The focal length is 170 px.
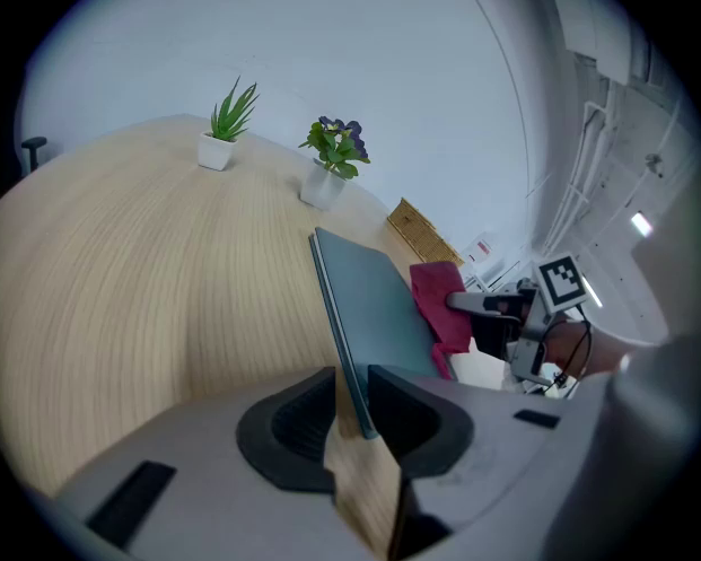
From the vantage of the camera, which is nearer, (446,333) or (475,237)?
(446,333)

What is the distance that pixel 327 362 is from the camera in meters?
0.118

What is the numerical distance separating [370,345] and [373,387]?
0.041 m

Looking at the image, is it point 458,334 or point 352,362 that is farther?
point 458,334

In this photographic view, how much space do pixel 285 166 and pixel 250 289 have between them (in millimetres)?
408

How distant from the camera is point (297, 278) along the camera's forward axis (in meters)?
0.156

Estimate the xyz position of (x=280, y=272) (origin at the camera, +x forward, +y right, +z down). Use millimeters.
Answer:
(148, -64, -7)

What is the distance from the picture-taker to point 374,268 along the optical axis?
234mm

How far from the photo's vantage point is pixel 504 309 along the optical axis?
176 mm

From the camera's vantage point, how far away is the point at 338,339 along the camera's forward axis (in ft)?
0.437

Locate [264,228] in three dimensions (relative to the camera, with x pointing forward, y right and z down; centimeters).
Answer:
(17.3, -9.6, -5.8)

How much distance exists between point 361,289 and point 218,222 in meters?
0.163

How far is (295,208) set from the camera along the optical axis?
246 mm

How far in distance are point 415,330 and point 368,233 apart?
239 millimetres

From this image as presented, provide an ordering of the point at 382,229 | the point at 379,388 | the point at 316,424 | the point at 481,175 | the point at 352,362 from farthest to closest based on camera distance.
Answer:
the point at 481,175, the point at 382,229, the point at 352,362, the point at 379,388, the point at 316,424

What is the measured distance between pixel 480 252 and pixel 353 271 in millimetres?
2302

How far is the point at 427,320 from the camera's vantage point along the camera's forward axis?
23.0 centimetres

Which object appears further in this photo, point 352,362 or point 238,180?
point 238,180

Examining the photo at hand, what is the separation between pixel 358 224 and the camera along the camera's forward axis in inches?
14.58

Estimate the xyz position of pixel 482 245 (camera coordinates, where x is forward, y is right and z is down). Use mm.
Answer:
(1800, 1651, -436)

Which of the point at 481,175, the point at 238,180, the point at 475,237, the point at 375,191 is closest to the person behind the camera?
the point at 238,180

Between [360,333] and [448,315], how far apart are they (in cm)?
17.0

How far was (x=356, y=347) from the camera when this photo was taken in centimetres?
12.9
